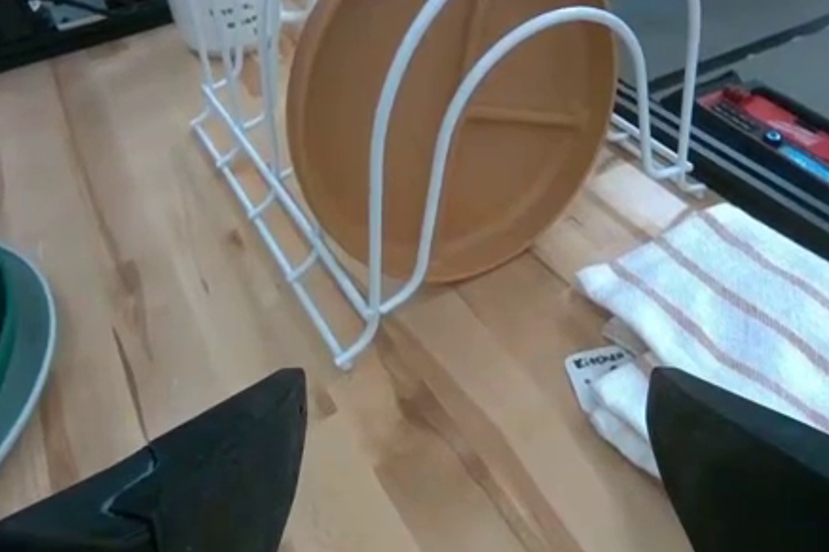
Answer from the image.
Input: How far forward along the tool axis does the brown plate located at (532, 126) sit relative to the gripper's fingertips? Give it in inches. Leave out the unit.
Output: 9.6
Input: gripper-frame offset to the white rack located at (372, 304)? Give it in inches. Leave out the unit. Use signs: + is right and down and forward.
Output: [-1.7, 2.3, 7.3]
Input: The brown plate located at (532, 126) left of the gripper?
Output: no
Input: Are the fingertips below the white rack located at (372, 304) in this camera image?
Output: yes
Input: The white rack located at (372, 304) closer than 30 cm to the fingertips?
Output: yes
